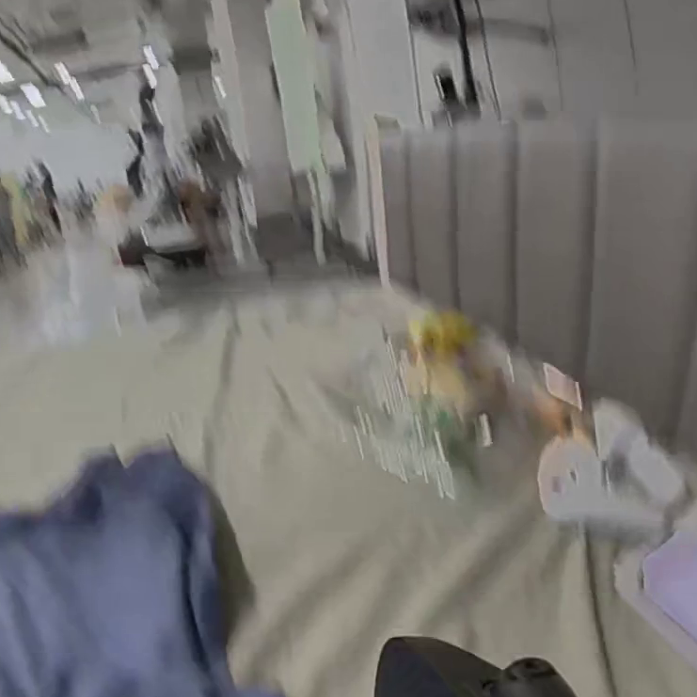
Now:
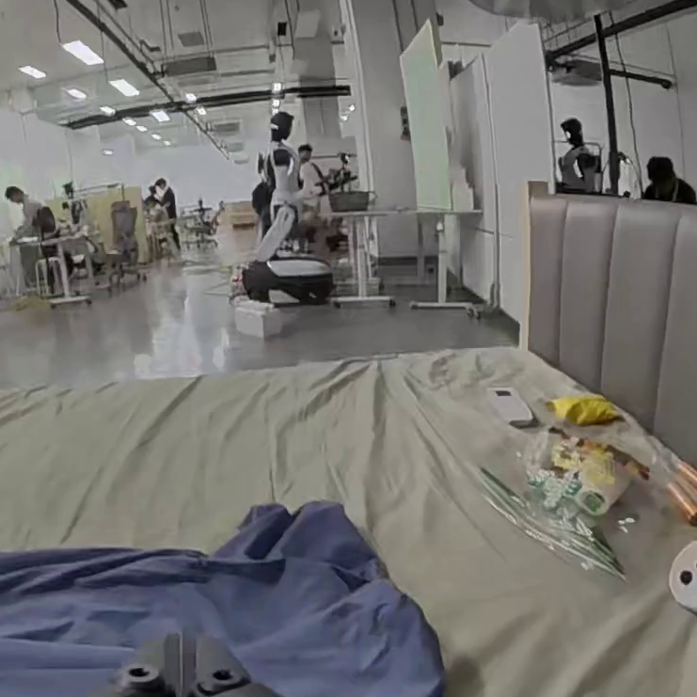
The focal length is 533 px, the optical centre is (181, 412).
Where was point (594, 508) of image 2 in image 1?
[448, 426]
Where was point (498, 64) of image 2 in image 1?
[361, 14]
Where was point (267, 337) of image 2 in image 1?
[146, 311]
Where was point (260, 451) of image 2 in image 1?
[106, 408]
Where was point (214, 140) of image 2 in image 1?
[91, 117]
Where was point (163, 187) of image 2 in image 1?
[40, 170]
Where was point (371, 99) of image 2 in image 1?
[242, 63]
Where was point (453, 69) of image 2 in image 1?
[321, 26]
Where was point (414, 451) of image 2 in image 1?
[260, 389]
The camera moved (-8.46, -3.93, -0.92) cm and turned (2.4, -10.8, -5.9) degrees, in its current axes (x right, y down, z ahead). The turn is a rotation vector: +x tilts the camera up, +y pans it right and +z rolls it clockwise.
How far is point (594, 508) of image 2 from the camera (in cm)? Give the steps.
Same point in image 1: (448, 426)
Lens distortion: too large to triangulate
Depth by eye ≈ 47.4 cm
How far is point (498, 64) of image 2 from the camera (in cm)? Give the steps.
Same point in image 1: (361, 14)
Lens distortion: too large to triangulate
Depth by eye ≈ 231.9 cm
